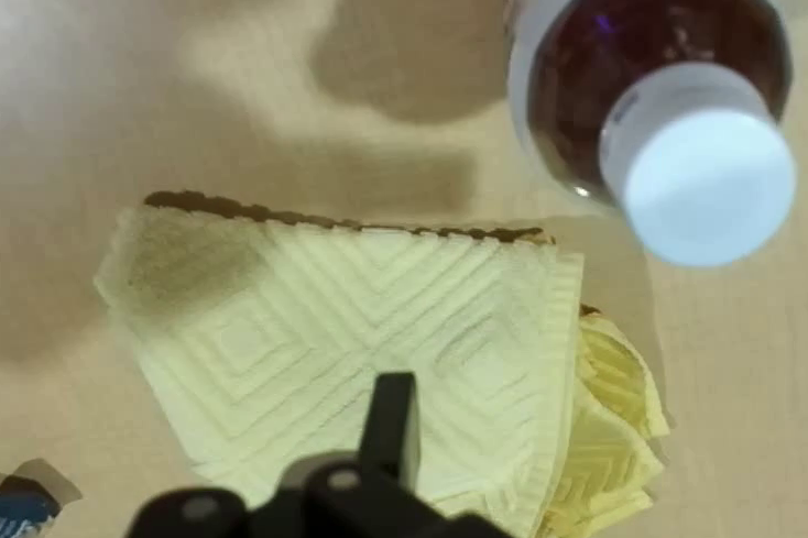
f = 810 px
Grasp planning: width of the cap (millimeters)? -> 29
How far into the scene is the bigger bottle, counting from the camera (millimeters)? -> 148
Determine the distance from the bigger bottle at (648, 79) to the cap at (692, 151). Answer in millimeters. -> 19
Depth of the cap from the viewer (millimeters)? -> 139
